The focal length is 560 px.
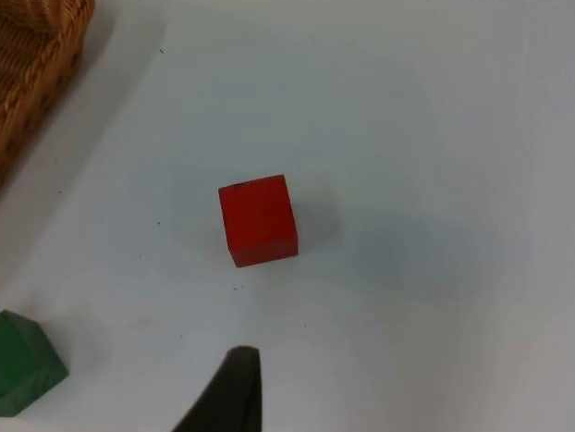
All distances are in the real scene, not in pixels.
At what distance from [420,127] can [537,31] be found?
0.144m

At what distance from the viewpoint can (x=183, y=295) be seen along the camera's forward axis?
430 millimetres

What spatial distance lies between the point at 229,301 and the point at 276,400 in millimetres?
81

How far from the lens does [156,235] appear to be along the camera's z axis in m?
0.449

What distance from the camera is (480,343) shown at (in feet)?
1.344

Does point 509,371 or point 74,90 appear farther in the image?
point 74,90

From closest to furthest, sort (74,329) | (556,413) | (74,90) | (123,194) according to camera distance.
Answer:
(556,413)
(74,329)
(123,194)
(74,90)

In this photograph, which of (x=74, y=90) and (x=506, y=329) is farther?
(x=74, y=90)

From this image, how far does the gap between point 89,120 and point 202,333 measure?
213 mm

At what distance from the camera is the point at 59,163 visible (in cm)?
47.5

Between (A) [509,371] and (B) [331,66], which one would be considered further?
(B) [331,66]

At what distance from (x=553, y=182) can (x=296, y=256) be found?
21.4cm

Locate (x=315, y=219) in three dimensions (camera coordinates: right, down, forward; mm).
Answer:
(23, 3, 450)

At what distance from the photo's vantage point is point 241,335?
417mm

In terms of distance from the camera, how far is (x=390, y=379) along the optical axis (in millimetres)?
402

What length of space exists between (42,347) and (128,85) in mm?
235

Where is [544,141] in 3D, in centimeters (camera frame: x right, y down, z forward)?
(21.1, -6.0, 46.9)

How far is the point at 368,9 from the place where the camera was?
52.5 centimetres

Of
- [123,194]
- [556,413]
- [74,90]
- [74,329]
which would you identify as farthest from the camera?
[74,90]

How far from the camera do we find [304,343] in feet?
1.356

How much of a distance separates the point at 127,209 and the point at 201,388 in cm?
15.6

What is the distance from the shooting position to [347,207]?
45.3cm

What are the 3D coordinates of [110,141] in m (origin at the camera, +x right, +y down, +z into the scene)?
(-0.150, -0.063, 0.482)
